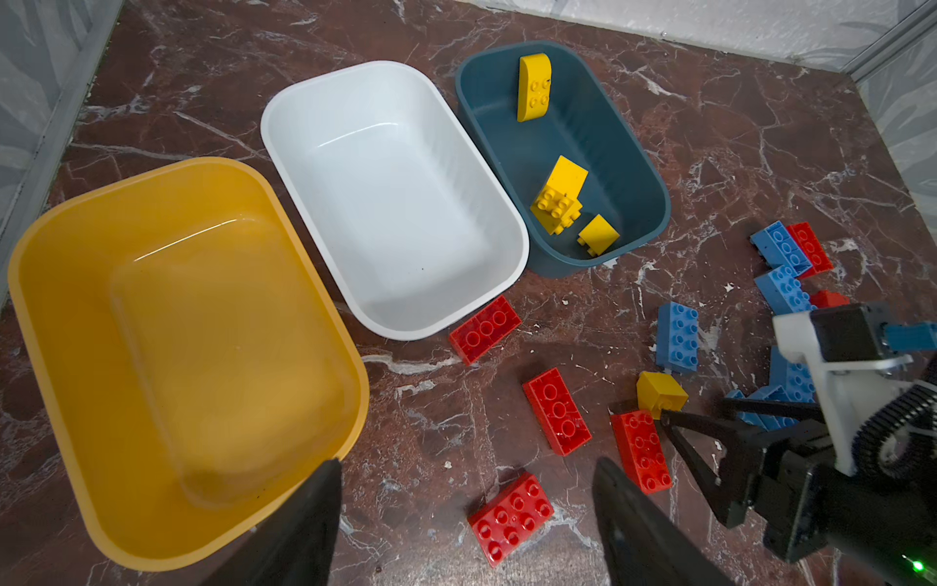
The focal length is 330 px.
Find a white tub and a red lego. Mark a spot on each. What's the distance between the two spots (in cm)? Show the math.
White tub: pixel (411, 218), depth ≈ 34.3 cm
Red lego: pixel (509, 519), depth ≈ 26.3 cm
Gap across the image ≈ 25.9 cm
Depth gap = 34.3 - 26.3 = 8.0 cm
Total distance = √(gap across the image² + depth gap²) = √(25.9² + 8.0²) = 27.1 cm
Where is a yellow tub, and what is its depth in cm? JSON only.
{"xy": [200, 369], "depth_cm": 26.7}
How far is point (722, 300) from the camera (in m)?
0.39
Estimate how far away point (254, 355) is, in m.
0.28
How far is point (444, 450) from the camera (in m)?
0.29
